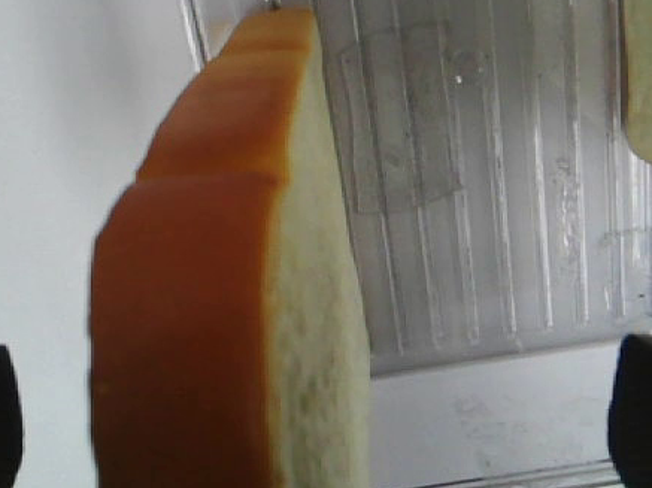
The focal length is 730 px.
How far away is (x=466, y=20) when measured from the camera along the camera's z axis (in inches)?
7.77

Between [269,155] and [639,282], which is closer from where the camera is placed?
[269,155]

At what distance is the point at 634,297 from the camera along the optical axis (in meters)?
0.229

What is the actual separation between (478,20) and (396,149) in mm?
42

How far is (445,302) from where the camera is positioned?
0.228 metres

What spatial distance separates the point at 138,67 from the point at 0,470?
0.115 metres

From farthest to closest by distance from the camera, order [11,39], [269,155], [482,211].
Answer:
1. [482,211]
2. [11,39]
3. [269,155]

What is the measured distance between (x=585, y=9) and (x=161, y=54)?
0.114m

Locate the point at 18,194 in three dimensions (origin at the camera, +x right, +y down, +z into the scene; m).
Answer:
(-0.087, -0.014, 0.207)

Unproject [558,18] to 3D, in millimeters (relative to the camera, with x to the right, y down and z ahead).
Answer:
(63, -61, 198)

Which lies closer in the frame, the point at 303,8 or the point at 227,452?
the point at 227,452

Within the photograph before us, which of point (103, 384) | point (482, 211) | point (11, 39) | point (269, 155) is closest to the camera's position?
point (103, 384)

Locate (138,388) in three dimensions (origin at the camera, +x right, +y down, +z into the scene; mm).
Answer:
(-20, 15, 78)

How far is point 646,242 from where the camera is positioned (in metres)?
0.223

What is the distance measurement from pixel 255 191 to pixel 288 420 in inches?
1.07

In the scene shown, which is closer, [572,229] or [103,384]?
[103,384]

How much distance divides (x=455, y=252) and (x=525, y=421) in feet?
0.206

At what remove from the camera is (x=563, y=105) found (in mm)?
206

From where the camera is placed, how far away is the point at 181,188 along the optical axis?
8.9 cm

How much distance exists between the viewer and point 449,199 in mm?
216

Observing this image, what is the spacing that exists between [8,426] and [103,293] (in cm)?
5.0

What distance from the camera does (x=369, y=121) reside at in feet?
0.678

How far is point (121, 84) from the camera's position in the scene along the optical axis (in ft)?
0.647
